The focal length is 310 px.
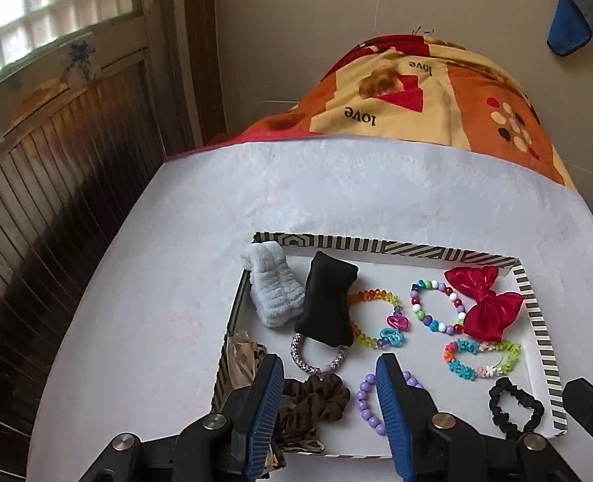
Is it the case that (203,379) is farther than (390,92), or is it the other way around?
(390,92)

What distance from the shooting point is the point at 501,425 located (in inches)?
8.06

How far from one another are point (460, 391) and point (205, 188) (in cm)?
42.1

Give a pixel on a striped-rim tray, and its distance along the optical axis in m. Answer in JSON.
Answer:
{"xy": [541, 328], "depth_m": 0.253}

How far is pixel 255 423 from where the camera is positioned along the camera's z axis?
7.5 cm

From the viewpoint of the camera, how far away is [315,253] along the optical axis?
0.365m

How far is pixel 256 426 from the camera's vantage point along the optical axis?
7.4 cm

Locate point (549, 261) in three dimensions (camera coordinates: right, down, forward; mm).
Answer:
(378, 18, 356)

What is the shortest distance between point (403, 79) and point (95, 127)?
578 mm

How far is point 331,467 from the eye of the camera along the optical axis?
0.677 feet

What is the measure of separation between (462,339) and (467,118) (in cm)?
41.1

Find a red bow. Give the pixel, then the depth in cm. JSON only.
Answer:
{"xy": [485, 303], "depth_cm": 29.7}

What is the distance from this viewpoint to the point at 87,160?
1.410 feet

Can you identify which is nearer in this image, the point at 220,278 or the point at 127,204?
the point at 220,278

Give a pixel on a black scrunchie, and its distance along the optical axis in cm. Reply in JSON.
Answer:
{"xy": [516, 406], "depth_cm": 22.1}

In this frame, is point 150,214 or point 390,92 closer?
point 150,214

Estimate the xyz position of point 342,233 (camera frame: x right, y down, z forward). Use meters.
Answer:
(0.058, -0.010, 0.396)

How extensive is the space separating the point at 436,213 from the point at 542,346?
0.733 feet

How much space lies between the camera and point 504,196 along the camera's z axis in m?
0.400

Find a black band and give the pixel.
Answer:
(326, 305)

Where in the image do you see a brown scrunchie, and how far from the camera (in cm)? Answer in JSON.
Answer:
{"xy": [316, 399], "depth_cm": 23.0}

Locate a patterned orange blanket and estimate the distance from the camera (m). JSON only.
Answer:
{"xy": [432, 95], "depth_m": 0.484}

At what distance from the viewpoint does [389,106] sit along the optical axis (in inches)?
18.72
